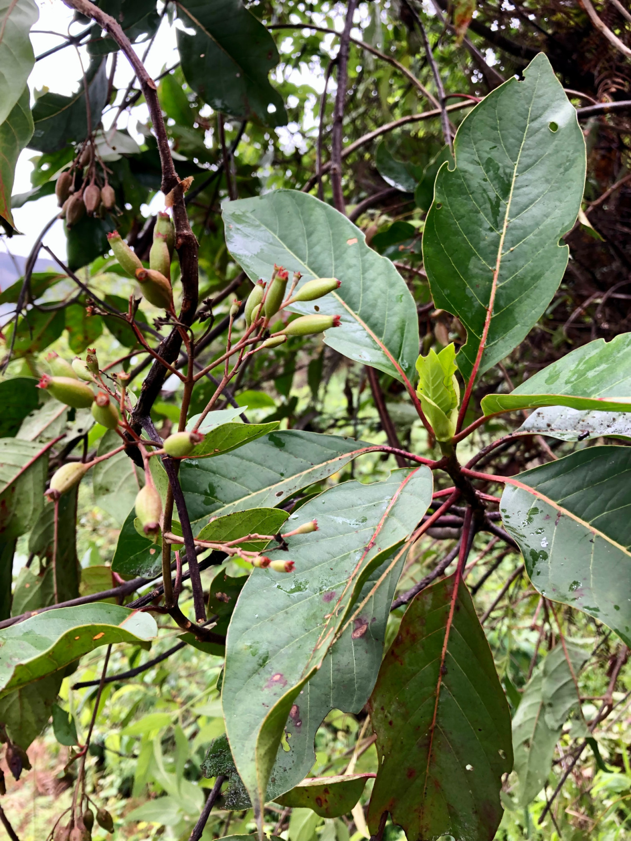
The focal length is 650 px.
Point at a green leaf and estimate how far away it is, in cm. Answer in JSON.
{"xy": [307, 609], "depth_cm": 18.1}
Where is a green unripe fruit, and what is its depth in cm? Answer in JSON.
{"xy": [311, 325], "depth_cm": 19.4}
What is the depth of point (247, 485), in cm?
23.1
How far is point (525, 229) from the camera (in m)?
0.239
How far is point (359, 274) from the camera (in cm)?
26.6
